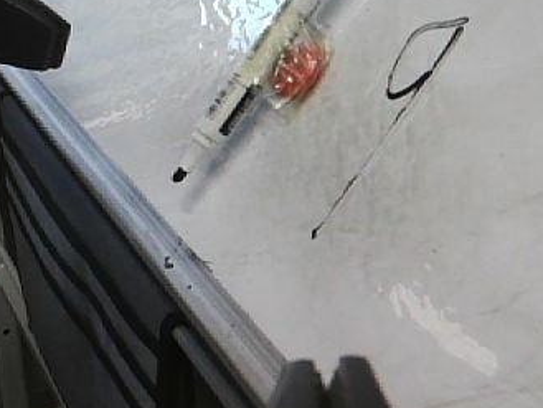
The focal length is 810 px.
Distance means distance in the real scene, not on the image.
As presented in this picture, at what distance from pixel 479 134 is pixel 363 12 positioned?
9.9 cm

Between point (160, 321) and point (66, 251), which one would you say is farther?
point (66, 251)

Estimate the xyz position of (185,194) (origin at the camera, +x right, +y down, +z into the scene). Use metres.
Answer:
(-0.042, -0.005, 0.396)

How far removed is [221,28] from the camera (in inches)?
17.09

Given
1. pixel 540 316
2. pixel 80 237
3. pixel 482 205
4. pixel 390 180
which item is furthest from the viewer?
pixel 80 237

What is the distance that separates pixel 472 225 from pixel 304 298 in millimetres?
76

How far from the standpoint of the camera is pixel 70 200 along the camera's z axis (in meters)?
0.51

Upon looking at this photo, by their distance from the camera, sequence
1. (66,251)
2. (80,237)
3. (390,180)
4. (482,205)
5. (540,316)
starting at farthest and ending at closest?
(66,251), (80,237), (390,180), (482,205), (540,316)

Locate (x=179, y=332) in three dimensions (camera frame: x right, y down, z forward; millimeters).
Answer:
(-43, 60, 378)

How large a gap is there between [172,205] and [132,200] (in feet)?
0.11

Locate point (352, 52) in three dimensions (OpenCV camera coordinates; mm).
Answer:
(36, -68, 360)

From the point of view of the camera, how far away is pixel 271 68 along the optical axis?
0.36 metres

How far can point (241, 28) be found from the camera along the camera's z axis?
1.383ft

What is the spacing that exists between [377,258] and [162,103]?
7.27 inches

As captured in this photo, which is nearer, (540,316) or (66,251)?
(540,316)

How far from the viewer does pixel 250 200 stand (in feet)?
1.20

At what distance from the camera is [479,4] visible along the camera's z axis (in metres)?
0.32

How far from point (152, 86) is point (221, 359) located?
0.600 ft

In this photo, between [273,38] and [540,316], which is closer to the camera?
[540,316]

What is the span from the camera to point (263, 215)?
355 millimetres

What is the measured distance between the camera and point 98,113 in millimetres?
483

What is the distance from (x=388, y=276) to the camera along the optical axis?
0.30 meters

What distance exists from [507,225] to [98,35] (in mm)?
335
